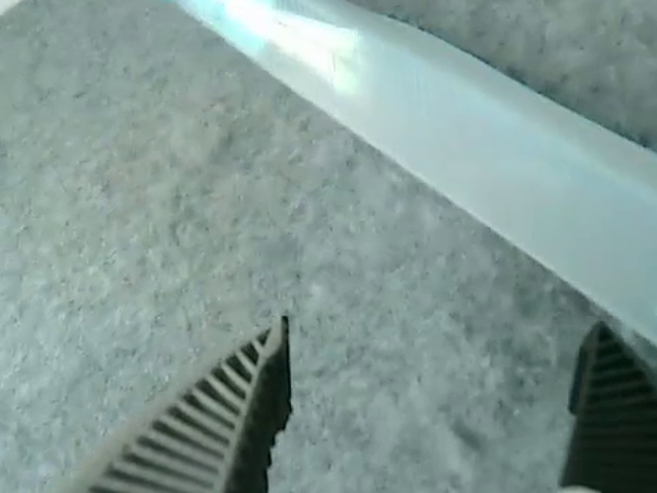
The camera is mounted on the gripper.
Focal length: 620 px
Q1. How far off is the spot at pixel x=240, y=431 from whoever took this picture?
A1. 9.5 cm

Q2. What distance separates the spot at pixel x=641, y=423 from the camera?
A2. 9.3 cm

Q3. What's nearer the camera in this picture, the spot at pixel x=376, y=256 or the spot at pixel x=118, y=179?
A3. The spot at pixel x=376, y=256

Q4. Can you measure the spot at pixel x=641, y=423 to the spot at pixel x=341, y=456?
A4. 16.9 cm

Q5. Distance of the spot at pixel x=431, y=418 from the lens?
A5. 23.5 cm

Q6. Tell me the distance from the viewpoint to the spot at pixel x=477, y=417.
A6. 22.8 cm

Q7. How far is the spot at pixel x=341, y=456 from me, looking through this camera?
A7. 24.7 cm

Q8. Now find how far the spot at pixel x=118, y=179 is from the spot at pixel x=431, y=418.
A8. 20.8 cm

